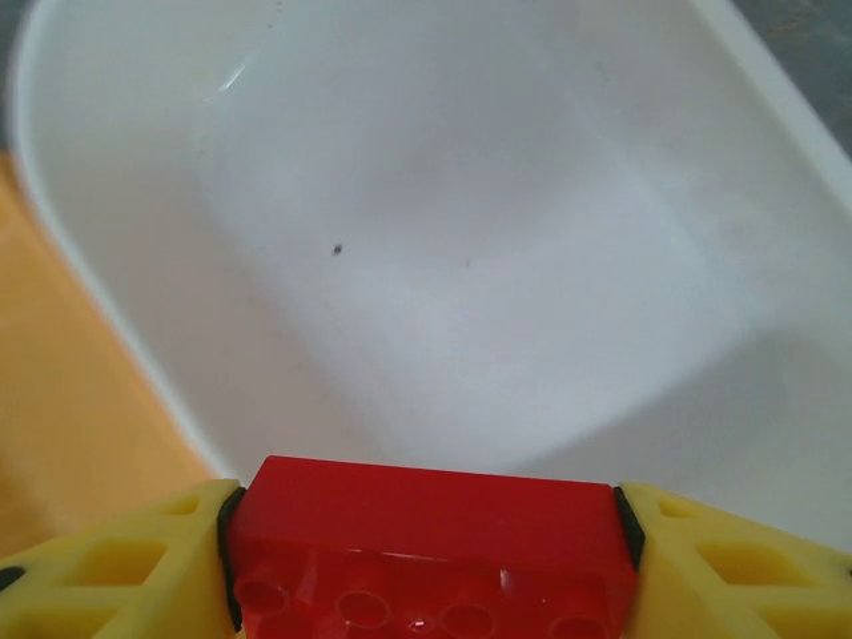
(1) Does the smooth rounded white tub seen at (466, 266) lie to the left of the gripper? Reply YES or NO.
Solution: NO.
(2) As the camera sees it, how much left or right, up or down, and forward or back does the glossy studded red brick seen at (426, 534) need to travel to get to the smooth rounded white tub seen at (466, 266)?
Solution: 13mm to the right, 48mm up, 109mm forward.
